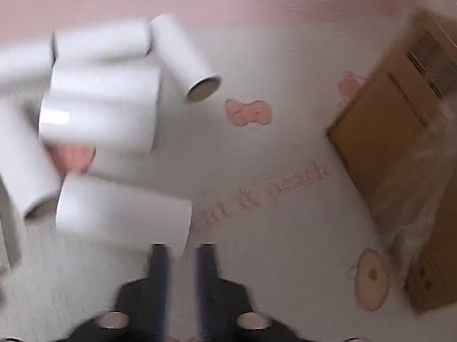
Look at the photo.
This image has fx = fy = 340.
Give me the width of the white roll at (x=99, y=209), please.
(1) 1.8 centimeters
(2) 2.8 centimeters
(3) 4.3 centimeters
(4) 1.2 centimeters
(3) 4.3 centimeters
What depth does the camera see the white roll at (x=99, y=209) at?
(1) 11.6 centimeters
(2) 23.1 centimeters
(2) 23.1 centimeters
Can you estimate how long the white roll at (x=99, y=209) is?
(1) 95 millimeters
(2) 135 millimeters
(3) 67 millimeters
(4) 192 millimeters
(1) 95 millimeters
